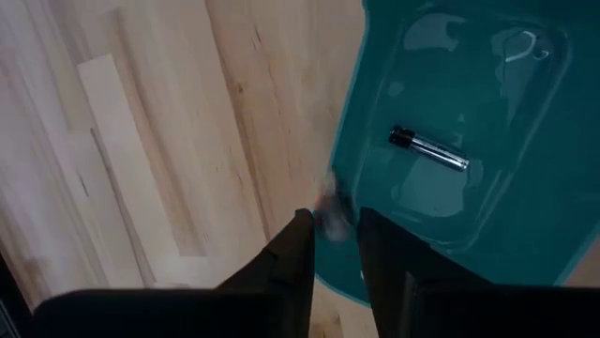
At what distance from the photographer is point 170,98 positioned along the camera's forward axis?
0.730 ft

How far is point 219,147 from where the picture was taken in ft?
0.726

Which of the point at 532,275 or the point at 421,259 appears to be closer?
the point at 421,259

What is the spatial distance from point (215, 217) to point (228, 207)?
0.016m

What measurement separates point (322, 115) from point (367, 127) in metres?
0.030

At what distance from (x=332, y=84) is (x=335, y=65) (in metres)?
0.011

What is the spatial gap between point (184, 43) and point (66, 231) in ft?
0.829

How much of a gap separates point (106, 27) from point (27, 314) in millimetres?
407

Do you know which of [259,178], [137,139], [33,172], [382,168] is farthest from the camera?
[33,172]

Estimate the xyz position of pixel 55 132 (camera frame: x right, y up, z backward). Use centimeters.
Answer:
(-22.7, 3.6, -27.7)

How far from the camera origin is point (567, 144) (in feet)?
0.414

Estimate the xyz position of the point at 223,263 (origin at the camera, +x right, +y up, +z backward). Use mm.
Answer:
(-66, -77, -255)

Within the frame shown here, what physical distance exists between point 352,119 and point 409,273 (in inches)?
4.13

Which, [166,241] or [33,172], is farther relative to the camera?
[33,172]

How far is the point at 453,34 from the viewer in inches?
5.89

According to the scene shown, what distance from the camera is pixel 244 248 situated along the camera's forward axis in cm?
24.2

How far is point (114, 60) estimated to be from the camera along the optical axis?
0.752 ft

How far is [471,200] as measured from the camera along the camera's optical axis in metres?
0.169

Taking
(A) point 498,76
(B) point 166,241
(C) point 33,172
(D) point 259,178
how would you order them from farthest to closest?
(C) point 33,172 → (B) point 166,241 → (D) point 259,178 → (A) point 498,76

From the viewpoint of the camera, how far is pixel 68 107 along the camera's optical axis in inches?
10.28

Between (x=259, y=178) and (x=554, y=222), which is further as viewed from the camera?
(x=259, y=178)

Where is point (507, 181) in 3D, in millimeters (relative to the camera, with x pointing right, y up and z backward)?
(108, -5, -158)

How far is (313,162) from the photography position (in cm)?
20.0
